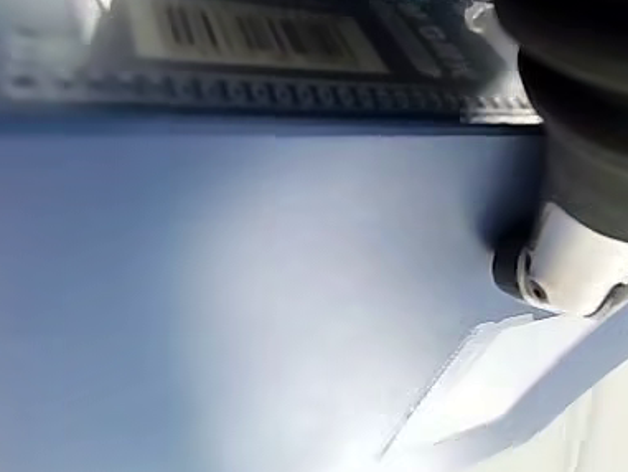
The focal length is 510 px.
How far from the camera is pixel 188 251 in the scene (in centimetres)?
8.3

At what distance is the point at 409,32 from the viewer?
88 mm

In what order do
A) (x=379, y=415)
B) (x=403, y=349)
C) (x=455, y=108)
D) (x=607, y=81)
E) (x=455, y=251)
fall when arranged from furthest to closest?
1. (x=379, y=415)
2. (x=403, y=349)
3. (x=455, y=251)
4. (x=455, y=108)
5. (x=607, y=81)

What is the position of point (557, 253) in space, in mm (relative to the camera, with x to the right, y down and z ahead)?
(47, 3, 94)

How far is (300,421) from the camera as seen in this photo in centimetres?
14.1

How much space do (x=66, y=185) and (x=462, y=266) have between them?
77mm

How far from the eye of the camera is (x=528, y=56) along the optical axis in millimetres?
67

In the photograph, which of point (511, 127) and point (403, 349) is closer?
point (511, 127)

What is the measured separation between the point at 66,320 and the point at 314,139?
0.05 metres

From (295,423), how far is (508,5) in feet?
0.38

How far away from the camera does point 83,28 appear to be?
7.0cm

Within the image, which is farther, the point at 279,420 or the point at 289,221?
the point at 279,420

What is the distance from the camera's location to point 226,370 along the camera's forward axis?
0.365 ft

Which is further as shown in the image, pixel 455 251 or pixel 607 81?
pixel 455 251

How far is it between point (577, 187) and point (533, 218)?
2.4 cm

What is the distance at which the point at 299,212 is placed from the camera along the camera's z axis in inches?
3.26

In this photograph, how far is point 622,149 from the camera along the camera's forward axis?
0.206ft

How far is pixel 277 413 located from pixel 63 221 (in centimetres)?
8.0

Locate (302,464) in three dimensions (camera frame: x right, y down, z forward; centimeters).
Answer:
(-0.3, 7.3, 16.8)

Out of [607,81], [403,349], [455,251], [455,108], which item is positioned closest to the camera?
[607,81]

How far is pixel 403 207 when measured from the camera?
9.0 centimetres

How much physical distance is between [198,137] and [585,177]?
0.180ft

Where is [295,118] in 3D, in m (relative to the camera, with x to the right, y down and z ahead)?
(-0.002, -0.016, 0.070)
